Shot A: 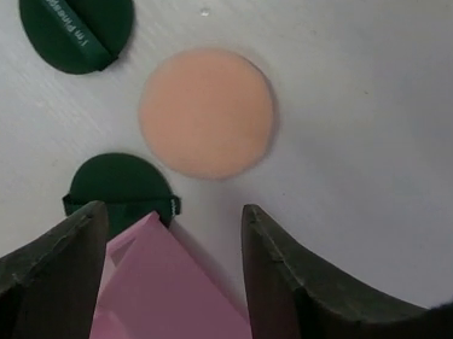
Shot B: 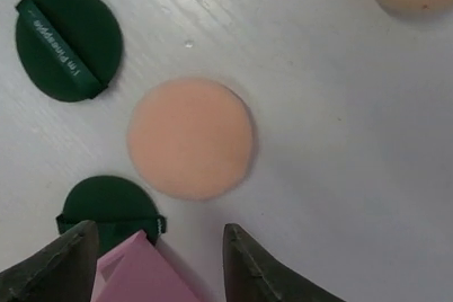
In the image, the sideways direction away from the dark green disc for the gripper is right.
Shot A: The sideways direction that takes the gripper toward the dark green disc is left.
